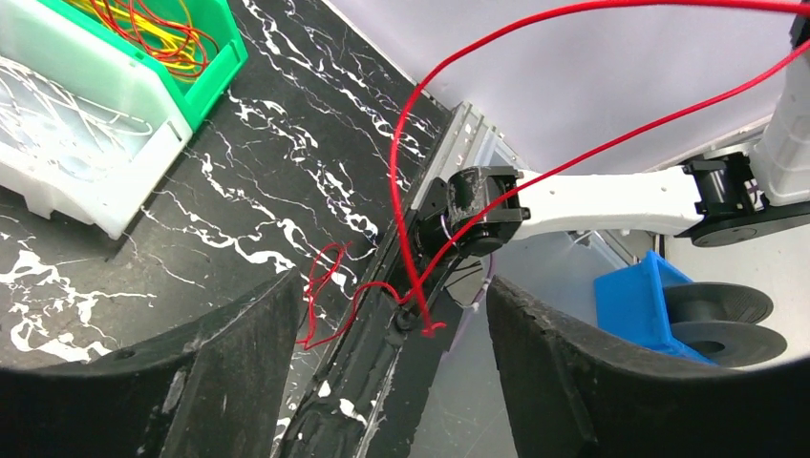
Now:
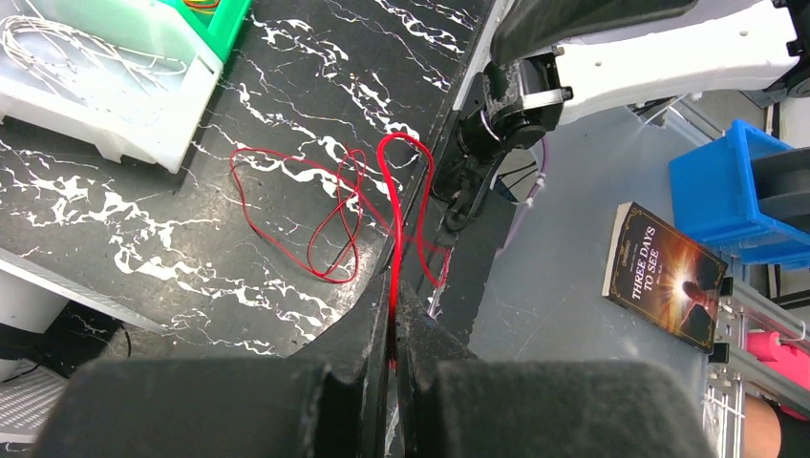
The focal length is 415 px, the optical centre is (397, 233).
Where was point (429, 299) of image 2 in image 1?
[372, 402]
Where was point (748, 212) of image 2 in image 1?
[662, 335]
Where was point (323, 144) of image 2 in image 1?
[282, 226]
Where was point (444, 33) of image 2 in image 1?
[409, 137]
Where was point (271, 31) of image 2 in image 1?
[245, 109]
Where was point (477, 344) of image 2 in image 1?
[417, 456]
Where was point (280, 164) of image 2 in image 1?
[233, 242]
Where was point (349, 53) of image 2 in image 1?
[319, 141]
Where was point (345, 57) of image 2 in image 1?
[314, 144]
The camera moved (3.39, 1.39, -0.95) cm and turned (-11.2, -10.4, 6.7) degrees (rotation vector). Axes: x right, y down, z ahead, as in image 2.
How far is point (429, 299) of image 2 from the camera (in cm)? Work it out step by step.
Same point in image 1: (372, 402)
Lens distortion: small
Without the rotation = (372, 402) rotated by (11.2, 10.4, -6.7) degrees = (461, 312)
Shift in x = 461 - 429 = 32 px
Pixels from centre = 461 - 397 = 64 px
Depth = (focal length · move right - pixels from centre · move ahead) / shift = (415 · 3.39 - 64 · (-0.95)) / 32 = (1406.85 - (-60.8)) / 32 = 1467.65 / 32 = 45.9 cm
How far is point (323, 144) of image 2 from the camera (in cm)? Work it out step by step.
Same point in image 1: (282, 226)
Lens distortion: small
Without the rotation = (282, 226) rotated by (11.2, 10.4, -6.7) degrees = (354, 154)
Shift in x = 354 - 323 = 31 px
Pixels from centre = 354 - 397 = -43 px
Depth = (focal length · move right - pixels from centre · move ahead) / shift = (415 · 3.39 - (-43) · (-0.95)) / 31 = (1406.85 - 40.85) / 31 = 1366 / 31 = 44.1 cm
